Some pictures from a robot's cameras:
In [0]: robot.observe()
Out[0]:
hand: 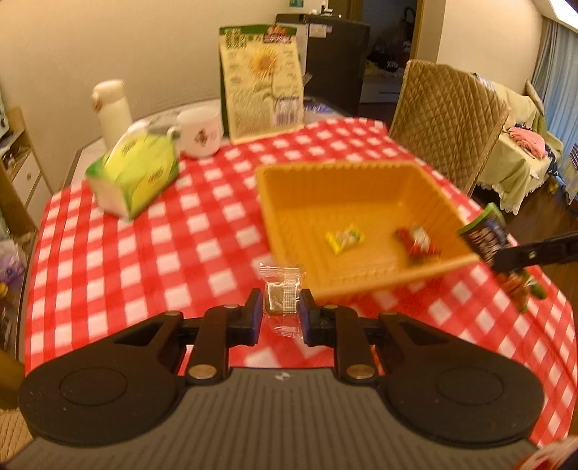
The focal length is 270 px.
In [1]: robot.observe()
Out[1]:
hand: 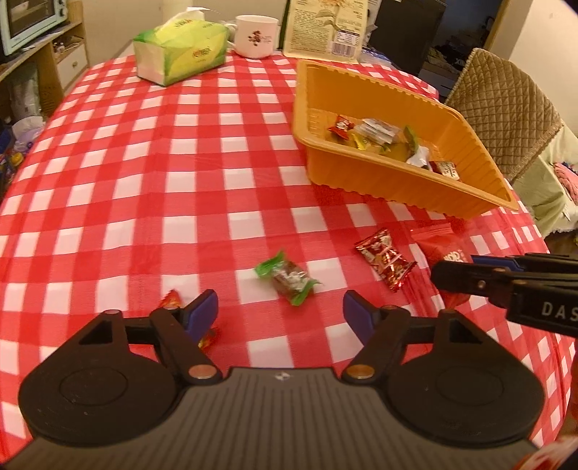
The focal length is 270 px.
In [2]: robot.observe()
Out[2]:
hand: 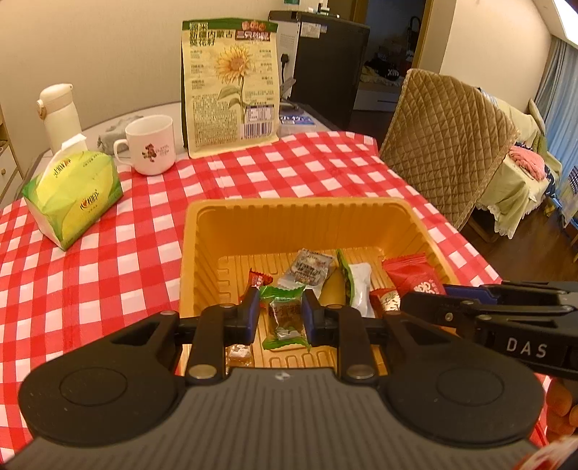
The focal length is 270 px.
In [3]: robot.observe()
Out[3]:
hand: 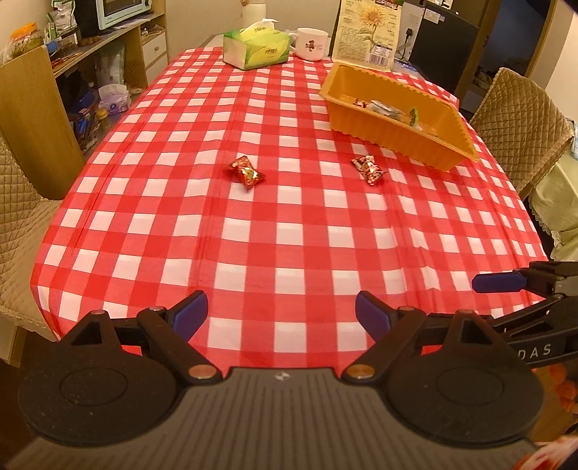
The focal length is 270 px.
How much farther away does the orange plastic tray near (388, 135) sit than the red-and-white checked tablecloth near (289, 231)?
About 88 millimetres.

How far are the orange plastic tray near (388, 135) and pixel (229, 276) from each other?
About 312 millimetres.

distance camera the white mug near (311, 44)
About 576 millimetres.

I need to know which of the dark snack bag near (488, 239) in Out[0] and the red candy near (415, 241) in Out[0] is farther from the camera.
The red candy.

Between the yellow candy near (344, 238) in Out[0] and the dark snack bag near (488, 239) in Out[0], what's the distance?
About 188 millimetres.

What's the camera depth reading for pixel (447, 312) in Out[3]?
About 241 millimetres.

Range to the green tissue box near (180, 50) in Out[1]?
About 317 millimetres.

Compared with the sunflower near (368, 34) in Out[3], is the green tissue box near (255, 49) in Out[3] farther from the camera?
No.

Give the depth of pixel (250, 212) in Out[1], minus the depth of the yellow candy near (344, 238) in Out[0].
-112 millimetres.

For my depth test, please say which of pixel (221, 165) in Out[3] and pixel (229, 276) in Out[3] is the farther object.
Pixel (221, 165) in Out[3].

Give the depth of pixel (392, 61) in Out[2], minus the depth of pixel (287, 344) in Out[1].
3073 millimetres.

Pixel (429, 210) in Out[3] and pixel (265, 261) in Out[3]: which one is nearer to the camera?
Pixel (265, 261) in Out[3].

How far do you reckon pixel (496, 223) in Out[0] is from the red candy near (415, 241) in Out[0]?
About 142 millimetres.

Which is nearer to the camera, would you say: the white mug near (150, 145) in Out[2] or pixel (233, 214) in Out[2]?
Pixel (233, 214) in Out[2].

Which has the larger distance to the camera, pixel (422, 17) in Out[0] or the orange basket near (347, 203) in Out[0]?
Pixel (422, 17) in Out[0].

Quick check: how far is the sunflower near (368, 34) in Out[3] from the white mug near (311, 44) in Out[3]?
About 186 millimetres.

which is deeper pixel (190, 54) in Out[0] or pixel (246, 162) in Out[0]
Pixel (190, 54) in Out[0].

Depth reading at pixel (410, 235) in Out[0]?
About 339 millimetres.

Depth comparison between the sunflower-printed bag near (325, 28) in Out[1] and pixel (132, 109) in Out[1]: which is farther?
The sunflower-printed bag near (325, 28) in Out[1].

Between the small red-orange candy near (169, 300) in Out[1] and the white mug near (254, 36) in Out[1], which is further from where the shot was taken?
The white mug.

